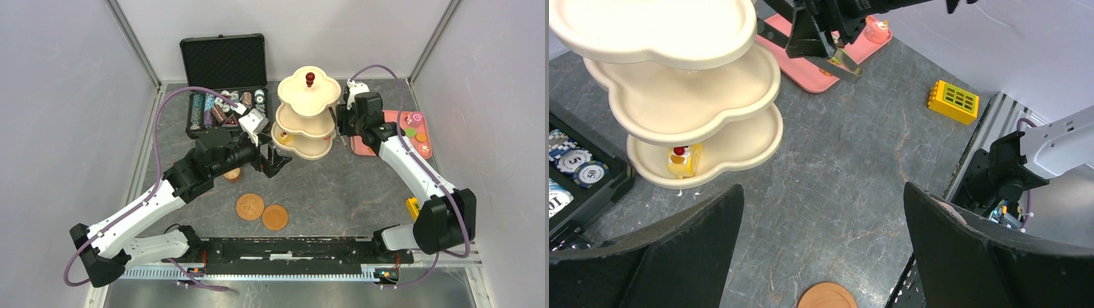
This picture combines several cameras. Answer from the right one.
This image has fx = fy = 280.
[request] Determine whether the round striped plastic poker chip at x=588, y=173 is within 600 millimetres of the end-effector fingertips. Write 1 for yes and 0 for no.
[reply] 1
